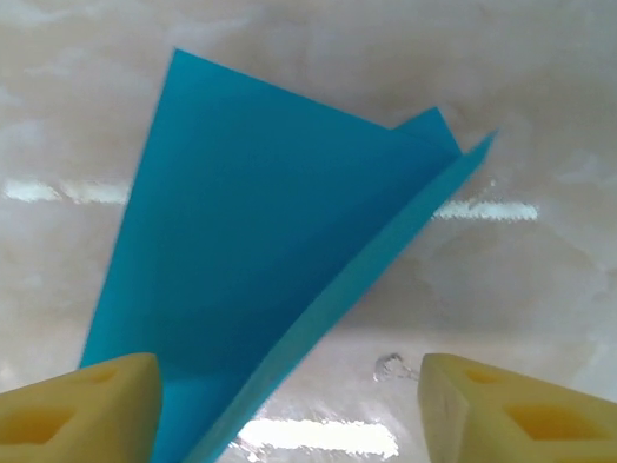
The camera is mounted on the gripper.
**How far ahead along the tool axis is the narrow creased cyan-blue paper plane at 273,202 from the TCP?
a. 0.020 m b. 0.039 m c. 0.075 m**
b. 0.039 m

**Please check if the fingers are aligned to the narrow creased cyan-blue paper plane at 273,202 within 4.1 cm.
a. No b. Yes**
b. Yes

